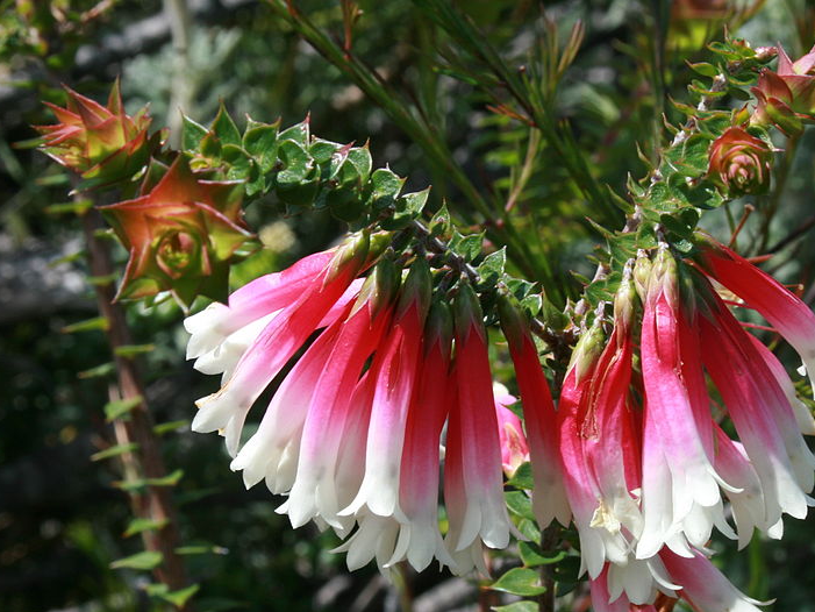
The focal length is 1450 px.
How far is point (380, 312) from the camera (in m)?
0.131
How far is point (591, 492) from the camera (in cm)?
13.1
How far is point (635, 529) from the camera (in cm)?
13.0
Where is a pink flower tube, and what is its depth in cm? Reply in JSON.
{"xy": [785, 318], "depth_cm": 13.5}
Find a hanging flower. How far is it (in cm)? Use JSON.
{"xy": [472, 442], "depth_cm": 13.5}
